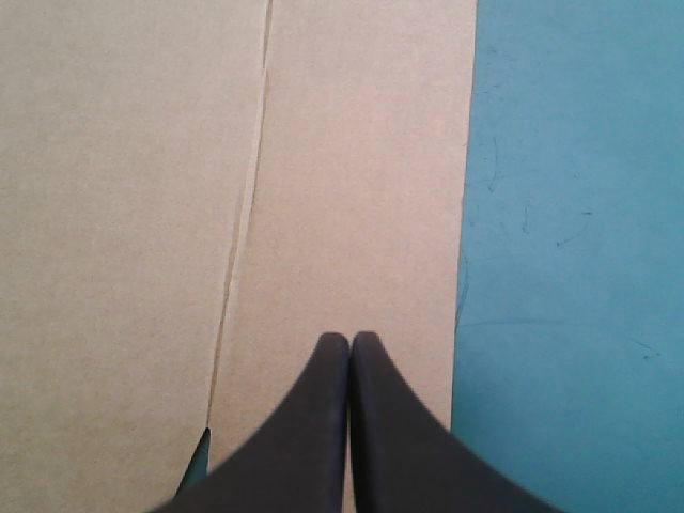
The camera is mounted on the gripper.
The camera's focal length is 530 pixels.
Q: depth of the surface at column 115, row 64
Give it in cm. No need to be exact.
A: The camera is 26 centimeters from the surface at column 115, row 64.
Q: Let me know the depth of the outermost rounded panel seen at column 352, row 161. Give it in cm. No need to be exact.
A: Looks like 24 centimeters.
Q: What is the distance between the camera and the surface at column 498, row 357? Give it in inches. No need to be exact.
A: The camera is 9 inches from the surface at column 498, row 357.
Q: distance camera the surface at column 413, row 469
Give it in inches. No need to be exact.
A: It's about 3 inches away.
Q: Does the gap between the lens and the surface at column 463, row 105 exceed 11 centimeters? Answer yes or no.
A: Yes
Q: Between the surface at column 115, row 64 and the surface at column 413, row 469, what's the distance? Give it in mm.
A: 252 millimeters or so.
